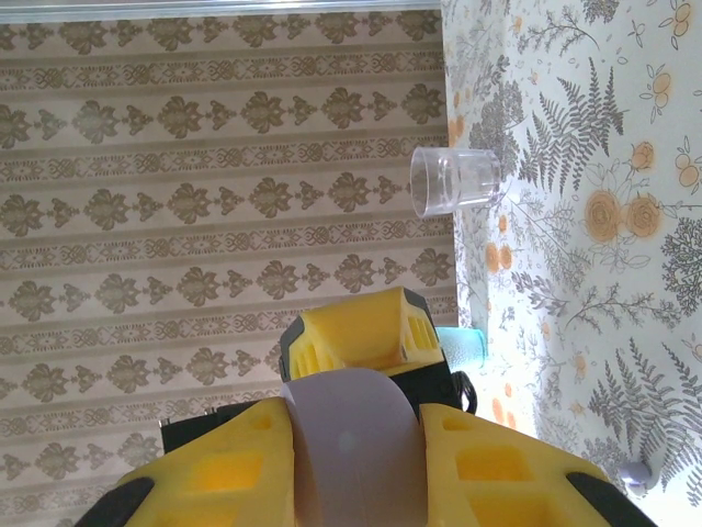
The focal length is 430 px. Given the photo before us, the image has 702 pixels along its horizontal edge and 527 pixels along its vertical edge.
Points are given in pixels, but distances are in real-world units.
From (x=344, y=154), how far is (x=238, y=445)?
0.70 m

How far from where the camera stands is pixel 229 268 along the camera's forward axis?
736 mm

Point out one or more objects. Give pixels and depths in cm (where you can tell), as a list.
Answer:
- case [352, 451]: 8.0 cm
- clear cup [455, 181]

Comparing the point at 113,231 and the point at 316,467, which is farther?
the point at 113,231

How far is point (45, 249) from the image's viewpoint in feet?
2.31

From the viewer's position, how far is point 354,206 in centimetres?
74.6

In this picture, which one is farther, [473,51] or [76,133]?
[76,133]

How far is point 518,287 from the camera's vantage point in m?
0.47

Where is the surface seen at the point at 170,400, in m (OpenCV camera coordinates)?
(-0.323, 0.240, 0.747)

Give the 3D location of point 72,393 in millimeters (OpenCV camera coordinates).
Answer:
(-486, 225, 731)

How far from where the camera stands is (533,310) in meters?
0.45

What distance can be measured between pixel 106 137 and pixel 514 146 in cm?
63.0

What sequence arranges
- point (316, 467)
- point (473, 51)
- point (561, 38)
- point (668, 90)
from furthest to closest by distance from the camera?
point (473, 51) → point (561, 38) → point (668, 90) → point (316, 467)

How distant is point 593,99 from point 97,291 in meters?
0.75

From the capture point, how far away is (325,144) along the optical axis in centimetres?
73.1

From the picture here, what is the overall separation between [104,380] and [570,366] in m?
0.73

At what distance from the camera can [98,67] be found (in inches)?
26.88

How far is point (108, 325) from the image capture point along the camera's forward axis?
2.380 feet
